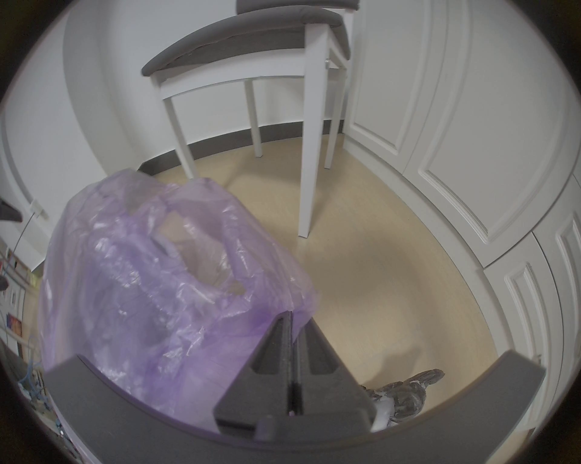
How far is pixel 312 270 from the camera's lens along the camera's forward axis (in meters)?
0.36

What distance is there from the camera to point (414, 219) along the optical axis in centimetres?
45.6

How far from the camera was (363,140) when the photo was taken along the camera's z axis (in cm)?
59.3

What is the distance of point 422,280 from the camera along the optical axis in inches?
12.92

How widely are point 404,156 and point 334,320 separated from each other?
1.804 ft

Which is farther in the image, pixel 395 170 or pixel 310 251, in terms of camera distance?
pixel 395 170

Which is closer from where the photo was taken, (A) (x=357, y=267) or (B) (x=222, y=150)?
(A) (x=357, y=267)

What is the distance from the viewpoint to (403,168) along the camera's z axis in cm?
44.9

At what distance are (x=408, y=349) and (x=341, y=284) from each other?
0.22m

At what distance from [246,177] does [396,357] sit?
0.72 meters

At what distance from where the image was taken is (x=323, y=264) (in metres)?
0.37

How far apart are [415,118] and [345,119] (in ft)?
1.22

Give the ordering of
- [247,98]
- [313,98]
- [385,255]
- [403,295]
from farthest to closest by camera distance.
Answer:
[247,98] > [385,255] > [403,295] > [313,98]

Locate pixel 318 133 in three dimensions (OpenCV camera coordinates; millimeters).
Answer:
(41, -143, 201)

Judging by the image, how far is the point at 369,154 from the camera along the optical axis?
1.963 feet

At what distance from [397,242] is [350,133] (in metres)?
0.56

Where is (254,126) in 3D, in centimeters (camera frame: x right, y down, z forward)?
(-14.2, -41.8, 54.0)

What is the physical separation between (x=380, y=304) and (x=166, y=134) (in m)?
1.06

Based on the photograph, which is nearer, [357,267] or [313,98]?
[313,98]

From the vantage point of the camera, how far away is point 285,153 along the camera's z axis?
711mm

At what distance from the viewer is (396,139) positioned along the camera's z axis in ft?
1.42

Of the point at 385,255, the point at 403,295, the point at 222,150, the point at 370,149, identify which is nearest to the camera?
the point at 403,295

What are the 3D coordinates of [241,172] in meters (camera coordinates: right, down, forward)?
(-0.204, -0.252, 0.619)
